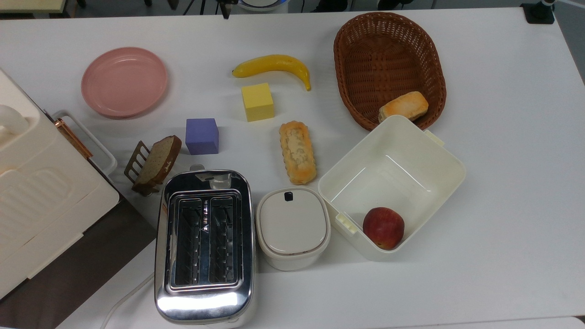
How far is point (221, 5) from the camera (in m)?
0.648
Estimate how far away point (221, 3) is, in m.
0.642
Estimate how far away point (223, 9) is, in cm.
65.7
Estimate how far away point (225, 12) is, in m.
0.668
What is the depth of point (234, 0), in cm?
62.8
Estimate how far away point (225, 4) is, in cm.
64.3
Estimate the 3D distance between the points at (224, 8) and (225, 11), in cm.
0.6
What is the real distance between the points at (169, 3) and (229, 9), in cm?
10.4
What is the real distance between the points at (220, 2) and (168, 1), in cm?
9.7
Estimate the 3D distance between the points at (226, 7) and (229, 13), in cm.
1.3
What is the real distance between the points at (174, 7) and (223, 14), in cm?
8.8
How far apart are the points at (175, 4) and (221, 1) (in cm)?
10.2
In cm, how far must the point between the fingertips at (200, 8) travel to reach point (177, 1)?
4.3
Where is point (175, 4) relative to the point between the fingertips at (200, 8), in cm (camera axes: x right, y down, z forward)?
-4.2, -0.7, -0.1
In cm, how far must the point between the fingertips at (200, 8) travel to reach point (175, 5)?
4.4
